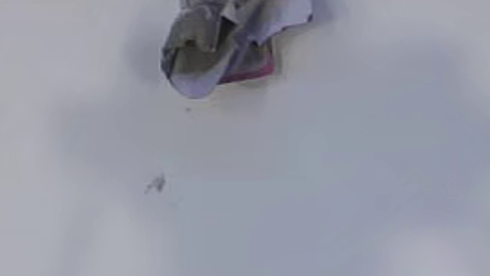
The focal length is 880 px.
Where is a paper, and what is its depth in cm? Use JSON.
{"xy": [218, 44], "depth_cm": 29.6}
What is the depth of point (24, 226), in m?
0.327
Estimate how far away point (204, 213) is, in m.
0.320
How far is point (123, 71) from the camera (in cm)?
32.4
